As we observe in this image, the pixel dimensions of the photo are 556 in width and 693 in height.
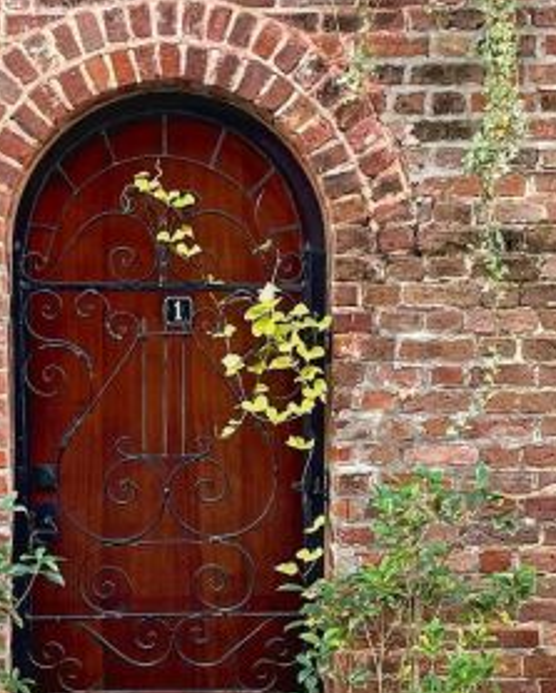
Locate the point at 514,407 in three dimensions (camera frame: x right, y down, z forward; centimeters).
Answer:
(76, 19, 514)

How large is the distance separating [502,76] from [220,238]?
105cm

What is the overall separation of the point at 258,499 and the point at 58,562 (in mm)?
698

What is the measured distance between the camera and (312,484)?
17.4 feet

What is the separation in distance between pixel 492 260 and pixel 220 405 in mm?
1015

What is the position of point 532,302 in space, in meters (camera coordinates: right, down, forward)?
(0.81, -0.14, 5.14)

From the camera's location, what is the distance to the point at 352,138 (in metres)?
5.05

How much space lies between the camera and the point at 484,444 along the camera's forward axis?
5.13 meters

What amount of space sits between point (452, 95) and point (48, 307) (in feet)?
4.89

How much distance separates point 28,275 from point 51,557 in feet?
3.03

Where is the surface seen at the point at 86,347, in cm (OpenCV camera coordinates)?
(-64, 0, 524)

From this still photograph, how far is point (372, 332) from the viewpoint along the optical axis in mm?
5092

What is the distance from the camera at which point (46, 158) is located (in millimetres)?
5151

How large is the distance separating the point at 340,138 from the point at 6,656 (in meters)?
1.97

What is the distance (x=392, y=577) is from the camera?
478 centimetres

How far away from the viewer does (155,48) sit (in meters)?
4.97

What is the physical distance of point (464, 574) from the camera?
5.16 metres

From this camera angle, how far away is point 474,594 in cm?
486
